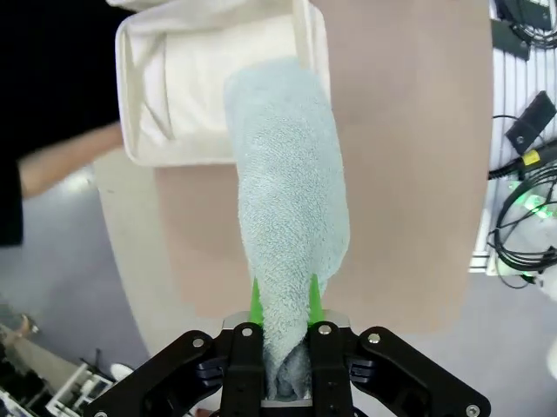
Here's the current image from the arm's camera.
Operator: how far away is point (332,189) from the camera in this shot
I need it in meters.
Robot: approximately 0.178 m
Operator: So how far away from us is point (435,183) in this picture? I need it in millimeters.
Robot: approximately 469 mm
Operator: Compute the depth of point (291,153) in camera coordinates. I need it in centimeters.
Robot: approximately 16.9 cm
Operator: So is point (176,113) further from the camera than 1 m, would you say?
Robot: no
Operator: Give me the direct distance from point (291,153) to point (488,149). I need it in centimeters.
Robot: approximately 43.1 cm
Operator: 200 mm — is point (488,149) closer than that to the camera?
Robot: no
